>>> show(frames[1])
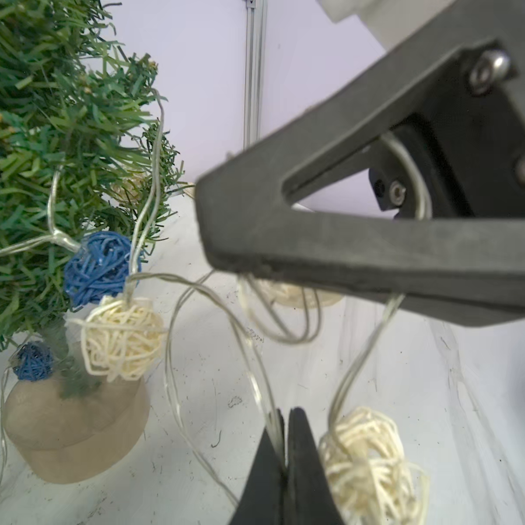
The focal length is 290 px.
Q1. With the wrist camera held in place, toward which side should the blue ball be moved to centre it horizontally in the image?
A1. right

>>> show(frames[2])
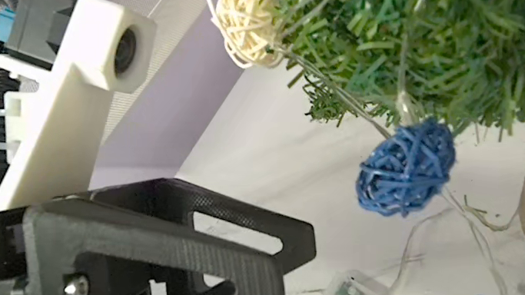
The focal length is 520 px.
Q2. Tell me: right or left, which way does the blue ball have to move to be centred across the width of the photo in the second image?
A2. left

